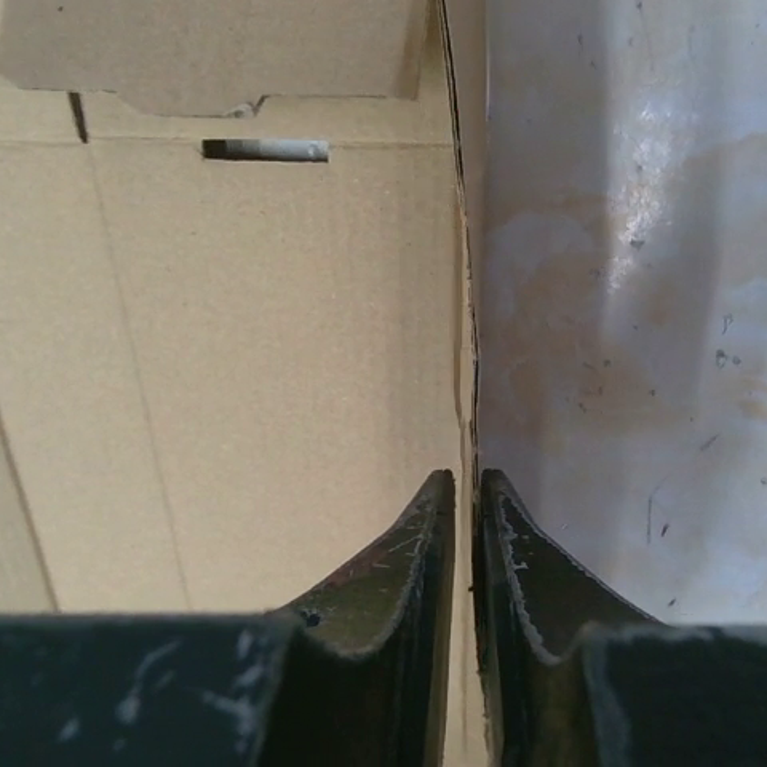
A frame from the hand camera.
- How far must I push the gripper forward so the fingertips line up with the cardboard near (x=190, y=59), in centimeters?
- approximately 7 cm
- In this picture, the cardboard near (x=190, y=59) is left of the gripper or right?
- left
